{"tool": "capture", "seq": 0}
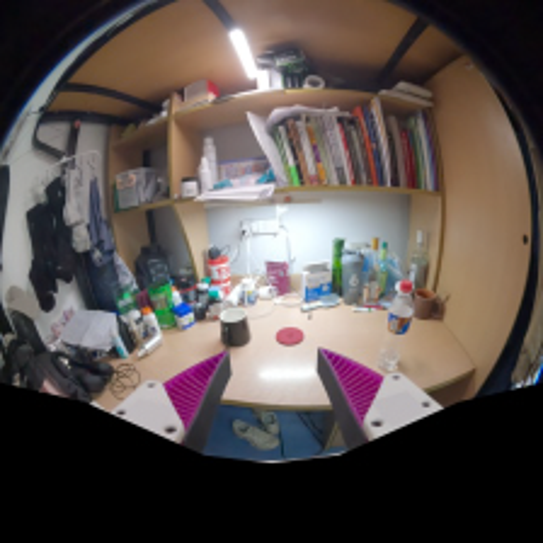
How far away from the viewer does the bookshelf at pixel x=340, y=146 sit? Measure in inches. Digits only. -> 23.7
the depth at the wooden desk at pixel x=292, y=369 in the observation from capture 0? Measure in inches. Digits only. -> 21.2
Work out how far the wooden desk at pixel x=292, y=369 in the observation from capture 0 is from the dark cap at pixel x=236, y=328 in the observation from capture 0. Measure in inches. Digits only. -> 8.4
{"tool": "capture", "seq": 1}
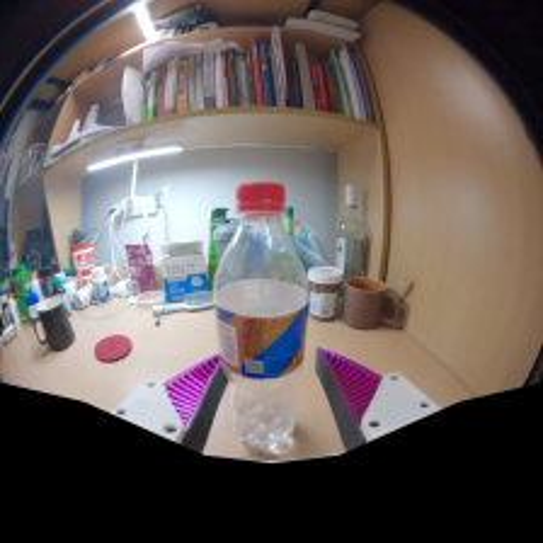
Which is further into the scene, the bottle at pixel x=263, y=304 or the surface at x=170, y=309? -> surface at x=170, y=309
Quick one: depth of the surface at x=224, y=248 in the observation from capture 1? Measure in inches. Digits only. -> 19.5
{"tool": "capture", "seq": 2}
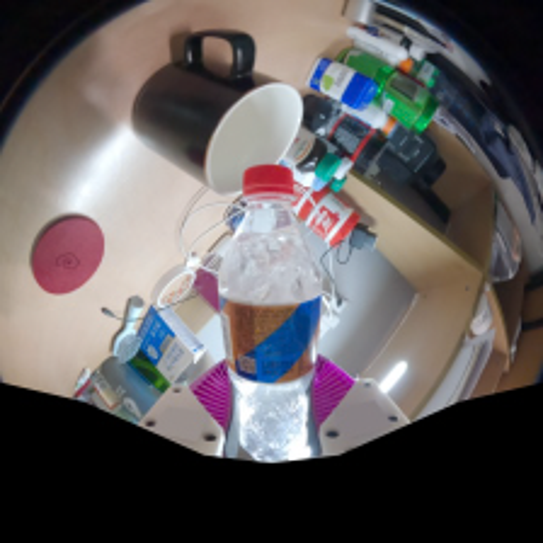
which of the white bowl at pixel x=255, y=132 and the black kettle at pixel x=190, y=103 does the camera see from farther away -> white bowl
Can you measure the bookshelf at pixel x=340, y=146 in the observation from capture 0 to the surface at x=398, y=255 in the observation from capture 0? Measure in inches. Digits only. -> 28.1
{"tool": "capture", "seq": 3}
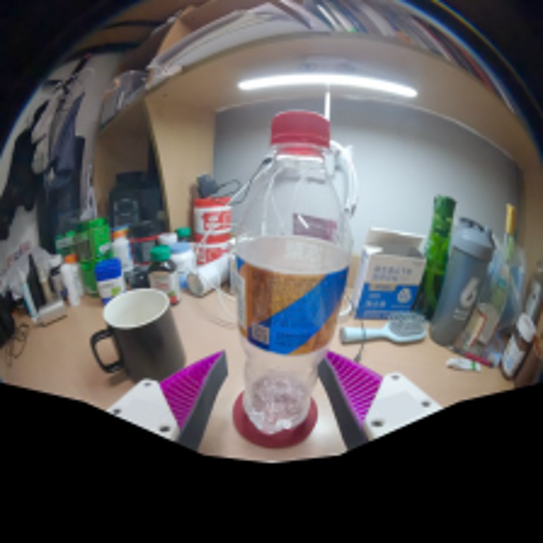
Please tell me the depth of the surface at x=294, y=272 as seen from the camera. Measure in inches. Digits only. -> 3.5
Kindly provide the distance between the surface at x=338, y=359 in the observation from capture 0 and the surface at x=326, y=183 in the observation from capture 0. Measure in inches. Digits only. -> 25.5
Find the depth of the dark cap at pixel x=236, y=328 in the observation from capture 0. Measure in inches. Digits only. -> 24.8
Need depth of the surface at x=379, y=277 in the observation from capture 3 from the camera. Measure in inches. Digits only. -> 13.3
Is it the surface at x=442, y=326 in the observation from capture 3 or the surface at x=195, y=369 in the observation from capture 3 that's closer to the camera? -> surface at x=195, y=369 in the observation from capture 3
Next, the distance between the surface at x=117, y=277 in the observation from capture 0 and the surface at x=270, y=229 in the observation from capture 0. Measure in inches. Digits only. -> 30.6
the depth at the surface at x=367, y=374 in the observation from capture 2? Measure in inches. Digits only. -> 20.4
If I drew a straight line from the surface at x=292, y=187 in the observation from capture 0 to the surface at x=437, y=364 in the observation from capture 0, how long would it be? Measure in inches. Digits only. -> 28.6
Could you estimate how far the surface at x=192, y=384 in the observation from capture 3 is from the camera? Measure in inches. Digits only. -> 3.9
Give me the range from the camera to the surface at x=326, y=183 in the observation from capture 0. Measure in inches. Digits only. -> 25.7
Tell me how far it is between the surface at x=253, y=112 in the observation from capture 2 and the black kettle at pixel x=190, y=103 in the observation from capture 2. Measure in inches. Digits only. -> 2.2
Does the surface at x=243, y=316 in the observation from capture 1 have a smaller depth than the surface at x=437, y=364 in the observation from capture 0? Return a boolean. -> true
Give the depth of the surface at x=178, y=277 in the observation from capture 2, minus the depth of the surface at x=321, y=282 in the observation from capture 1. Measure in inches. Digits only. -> -3.6
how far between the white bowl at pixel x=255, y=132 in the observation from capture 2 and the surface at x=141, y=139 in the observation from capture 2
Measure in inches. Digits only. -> 3.8
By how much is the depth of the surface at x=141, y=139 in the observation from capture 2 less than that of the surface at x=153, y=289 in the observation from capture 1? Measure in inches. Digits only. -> 19.4
